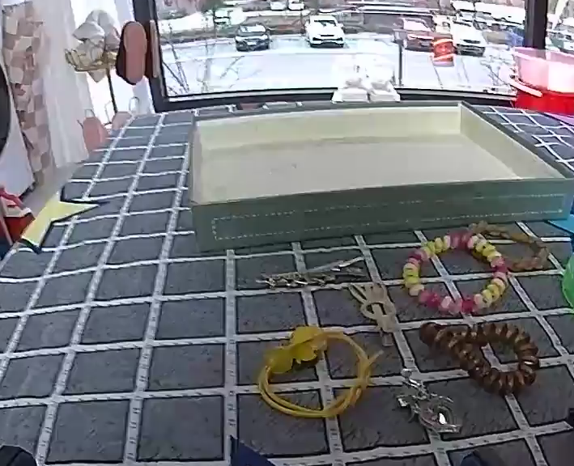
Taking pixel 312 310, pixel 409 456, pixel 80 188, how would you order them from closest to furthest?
pixel 409 456
pixel 312 310
pixel 80 188

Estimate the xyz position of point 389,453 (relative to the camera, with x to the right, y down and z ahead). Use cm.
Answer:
(4.3, 8.7, 18.5)

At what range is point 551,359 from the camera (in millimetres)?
225

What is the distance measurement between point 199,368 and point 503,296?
0.178 metres

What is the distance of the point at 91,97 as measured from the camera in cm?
194.9

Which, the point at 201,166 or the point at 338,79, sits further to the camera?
the point at 338,79

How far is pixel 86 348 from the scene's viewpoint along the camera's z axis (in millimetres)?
245

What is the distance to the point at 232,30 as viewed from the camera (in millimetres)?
2115

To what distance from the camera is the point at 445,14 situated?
2.039m

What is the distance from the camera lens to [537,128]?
0.563 metres

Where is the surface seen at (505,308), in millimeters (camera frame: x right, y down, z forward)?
(125, 39, 263)

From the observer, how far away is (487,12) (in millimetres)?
2008

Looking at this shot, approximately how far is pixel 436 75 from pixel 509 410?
7.241 feet

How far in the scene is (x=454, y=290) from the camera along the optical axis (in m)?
0.280

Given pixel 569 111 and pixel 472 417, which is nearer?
pixel 472 417

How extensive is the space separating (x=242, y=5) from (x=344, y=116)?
181.2cm

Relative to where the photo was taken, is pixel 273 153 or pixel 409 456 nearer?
pixel 409 456

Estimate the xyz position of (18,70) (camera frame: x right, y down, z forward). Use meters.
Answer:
(-1.016, -0.669, 1.674)

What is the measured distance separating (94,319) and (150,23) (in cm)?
186.1

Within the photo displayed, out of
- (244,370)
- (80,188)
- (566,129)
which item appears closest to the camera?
(244,370)

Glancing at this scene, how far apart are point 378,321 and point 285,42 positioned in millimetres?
2099

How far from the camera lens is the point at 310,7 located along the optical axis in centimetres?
206.5

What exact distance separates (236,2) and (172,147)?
5.938 feet
